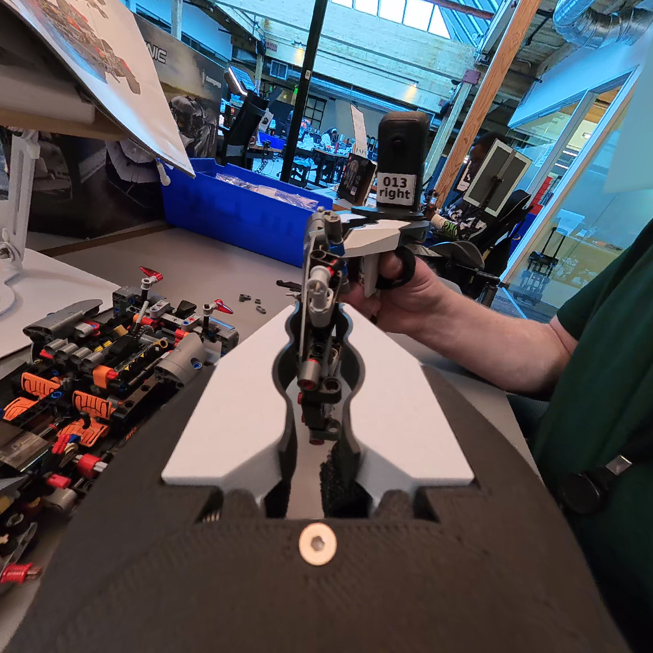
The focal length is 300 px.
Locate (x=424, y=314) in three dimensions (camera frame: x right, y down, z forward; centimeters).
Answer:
(11.0, -1.3, 34.2)

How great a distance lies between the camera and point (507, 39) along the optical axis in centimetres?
310.3

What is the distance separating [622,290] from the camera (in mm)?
318

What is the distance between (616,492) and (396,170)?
341 mm

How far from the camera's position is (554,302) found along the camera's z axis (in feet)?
13.086

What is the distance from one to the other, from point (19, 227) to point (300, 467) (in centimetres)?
33.9

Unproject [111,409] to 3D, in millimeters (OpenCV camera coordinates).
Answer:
(-134, 51, 180)

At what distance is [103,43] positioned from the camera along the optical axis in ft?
0.912

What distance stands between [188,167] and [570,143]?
225.94 inches

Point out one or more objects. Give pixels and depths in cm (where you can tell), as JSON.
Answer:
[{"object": "open instruction booklet", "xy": [79, 58]}, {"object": "blue bin", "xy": [241, 216], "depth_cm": 51.7}]

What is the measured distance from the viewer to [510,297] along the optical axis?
12.554 ft

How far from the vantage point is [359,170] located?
191.5 cm

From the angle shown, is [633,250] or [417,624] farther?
[633,250]

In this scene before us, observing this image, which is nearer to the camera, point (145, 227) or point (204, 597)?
point (204, 597)

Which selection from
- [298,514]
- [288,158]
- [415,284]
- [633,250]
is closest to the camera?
[298,514]

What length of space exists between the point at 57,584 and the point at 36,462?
13.4 centimetres

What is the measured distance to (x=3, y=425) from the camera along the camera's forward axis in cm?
14.2

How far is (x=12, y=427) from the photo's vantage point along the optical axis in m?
0.142
